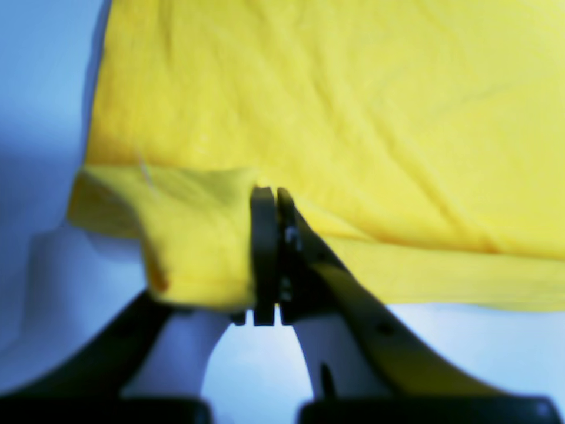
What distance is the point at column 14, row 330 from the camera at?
13.5 cm

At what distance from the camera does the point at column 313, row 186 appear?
18.6 cm

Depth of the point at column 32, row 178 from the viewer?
14.5 cm

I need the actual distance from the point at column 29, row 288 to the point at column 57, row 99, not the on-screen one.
9.4 cm

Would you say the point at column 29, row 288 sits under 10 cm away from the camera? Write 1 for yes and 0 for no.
0

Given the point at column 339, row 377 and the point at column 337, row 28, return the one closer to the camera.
the point at column 339, row 377

